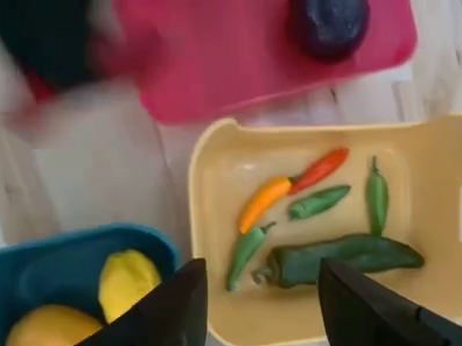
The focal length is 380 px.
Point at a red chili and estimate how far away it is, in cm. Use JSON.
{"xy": [330, 162], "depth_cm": 30.1}
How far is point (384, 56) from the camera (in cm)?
26.5
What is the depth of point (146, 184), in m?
0.297
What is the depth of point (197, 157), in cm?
22.5
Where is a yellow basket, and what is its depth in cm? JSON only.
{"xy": [436, 153], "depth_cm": 28.1}
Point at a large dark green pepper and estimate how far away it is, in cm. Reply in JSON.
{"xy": [375, 254], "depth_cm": 29.8}
